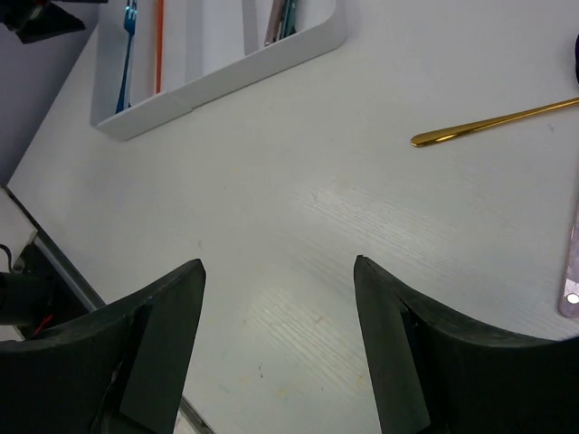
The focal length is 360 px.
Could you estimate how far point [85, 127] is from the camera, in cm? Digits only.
52.9
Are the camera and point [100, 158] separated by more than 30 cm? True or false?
True.
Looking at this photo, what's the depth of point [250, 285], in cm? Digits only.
33.2
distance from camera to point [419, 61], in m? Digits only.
0.311
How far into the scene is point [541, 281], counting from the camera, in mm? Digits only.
232
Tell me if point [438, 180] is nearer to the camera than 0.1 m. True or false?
False.
